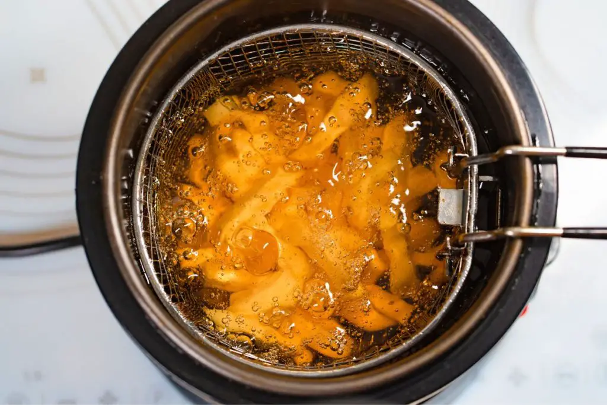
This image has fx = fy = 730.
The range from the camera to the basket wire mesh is 34.1 cm.
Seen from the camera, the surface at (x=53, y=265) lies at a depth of 36.8 cm.
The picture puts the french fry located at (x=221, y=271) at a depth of 32.9 cm.
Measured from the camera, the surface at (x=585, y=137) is 37.0 cm away.
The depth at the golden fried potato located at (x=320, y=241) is 32.8 cm.
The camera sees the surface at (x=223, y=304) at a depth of 32.8 cm.
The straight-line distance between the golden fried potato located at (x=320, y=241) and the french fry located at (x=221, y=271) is 4.7 cm.
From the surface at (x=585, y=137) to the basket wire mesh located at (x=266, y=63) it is 16.6 cm.
